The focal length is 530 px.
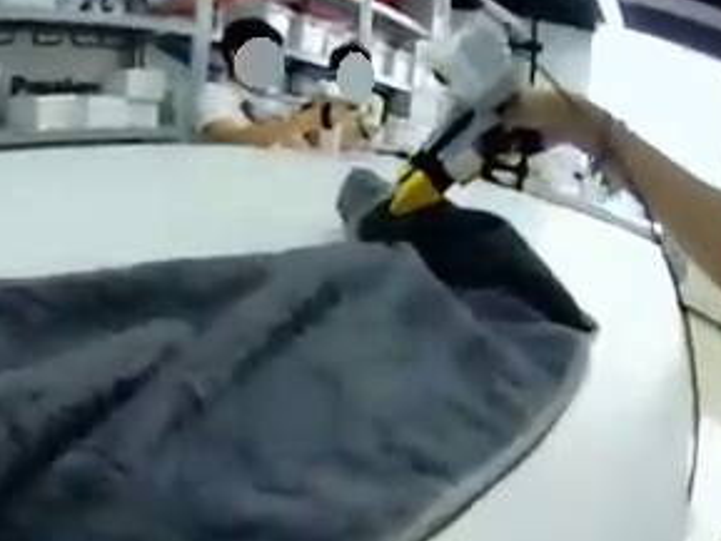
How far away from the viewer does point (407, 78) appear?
15.678 feet

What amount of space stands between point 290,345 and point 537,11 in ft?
21.859

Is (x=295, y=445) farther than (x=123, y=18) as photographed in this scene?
No

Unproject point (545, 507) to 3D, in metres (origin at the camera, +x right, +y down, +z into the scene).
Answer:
(0.088, 0.096, 0.205)

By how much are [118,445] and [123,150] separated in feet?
3.322

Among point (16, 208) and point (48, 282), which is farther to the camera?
point (16, 208)

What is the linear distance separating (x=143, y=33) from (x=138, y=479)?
10.332ft

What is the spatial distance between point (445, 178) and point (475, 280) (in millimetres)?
96

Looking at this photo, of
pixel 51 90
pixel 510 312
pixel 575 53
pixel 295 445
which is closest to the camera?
pixel 295 445

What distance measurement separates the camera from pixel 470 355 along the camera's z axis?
1.040ft

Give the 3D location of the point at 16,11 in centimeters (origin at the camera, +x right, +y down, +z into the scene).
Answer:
(-122.5, -109.8, 155.9)

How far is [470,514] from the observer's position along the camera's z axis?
0.191 metres

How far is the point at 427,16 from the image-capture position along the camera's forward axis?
16.770ft

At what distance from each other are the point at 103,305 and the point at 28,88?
273.1 centimetres

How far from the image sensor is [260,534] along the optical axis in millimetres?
145

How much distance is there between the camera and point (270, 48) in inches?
70.01

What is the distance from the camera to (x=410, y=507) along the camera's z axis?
18.1 centimetres

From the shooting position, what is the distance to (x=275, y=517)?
154 millimetres

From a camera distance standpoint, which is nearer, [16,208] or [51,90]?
[16,208]

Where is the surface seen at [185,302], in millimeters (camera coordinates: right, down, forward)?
(-97, 18, 279)

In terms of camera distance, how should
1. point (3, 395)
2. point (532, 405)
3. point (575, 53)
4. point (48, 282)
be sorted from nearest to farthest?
point (3, 395) → point (48, 282) → point (532, 405) → point (575, 53)

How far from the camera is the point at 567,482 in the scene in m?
0.226

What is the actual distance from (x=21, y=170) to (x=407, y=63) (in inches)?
177.61
